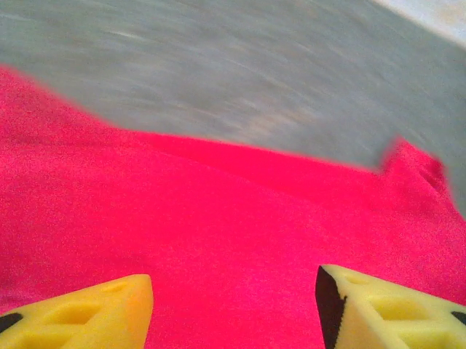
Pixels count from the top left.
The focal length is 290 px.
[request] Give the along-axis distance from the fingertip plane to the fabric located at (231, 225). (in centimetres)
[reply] 15.6 centimetres
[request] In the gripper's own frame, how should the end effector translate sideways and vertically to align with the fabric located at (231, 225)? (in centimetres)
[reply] left 0.1 centimetres, down 9.1 centimetres
